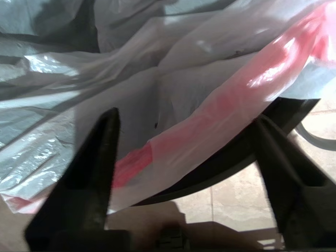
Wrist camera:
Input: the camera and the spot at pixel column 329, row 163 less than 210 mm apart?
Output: no
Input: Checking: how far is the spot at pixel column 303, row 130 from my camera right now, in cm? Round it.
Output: roughly 45 cm
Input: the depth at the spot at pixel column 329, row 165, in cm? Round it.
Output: roughly 50 cm
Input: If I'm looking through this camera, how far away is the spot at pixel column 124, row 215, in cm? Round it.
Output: roughly 57 cm
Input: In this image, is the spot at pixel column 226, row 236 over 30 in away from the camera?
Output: no
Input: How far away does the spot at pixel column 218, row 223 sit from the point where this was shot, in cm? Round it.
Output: roughly 59 cm
